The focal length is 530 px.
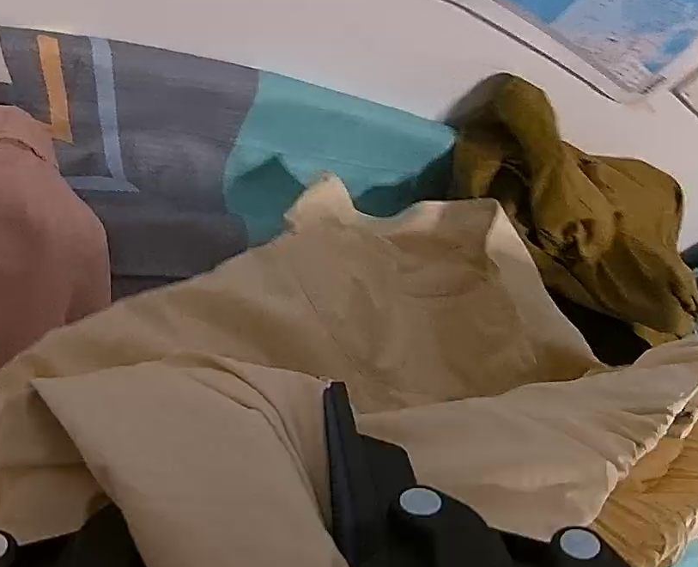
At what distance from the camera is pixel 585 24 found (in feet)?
0.955

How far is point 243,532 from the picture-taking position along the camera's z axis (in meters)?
0.074

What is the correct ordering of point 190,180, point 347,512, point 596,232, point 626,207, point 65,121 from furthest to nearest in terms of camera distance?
1. point 626,207
2. point 596,232
3. point 190,180
4. point 65,121
5. point 347,512

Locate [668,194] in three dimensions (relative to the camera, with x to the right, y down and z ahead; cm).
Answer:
(36.3, -9.6, 51.1)

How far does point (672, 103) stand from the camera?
0.388 meters

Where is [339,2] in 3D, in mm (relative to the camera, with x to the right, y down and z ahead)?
(-1, -150, 254)

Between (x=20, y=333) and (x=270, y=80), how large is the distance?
0.662 feet

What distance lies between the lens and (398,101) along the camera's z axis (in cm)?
34.4

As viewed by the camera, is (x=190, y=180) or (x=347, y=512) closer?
(x=347, y=512)

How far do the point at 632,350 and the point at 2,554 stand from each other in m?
0.482

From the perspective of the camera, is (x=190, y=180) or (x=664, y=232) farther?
(x=664, y=232)

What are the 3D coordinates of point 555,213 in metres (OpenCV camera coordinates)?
(0.145, -0.047, 0.347)

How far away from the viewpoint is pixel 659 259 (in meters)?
0.418

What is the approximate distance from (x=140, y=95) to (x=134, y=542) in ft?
0.828

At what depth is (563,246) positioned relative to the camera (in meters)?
0.374

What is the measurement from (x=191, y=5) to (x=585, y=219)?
0.292m

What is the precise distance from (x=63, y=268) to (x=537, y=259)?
319 millimetres

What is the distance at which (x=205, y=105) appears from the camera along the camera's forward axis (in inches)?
11.14

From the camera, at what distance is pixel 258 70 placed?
0.939ft

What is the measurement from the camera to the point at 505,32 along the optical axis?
29.3 centimetres

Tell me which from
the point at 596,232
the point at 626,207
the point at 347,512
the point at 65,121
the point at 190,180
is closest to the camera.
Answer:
the point at 347,512

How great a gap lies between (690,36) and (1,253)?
0.451m

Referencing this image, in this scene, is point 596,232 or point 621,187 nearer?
point 596,232
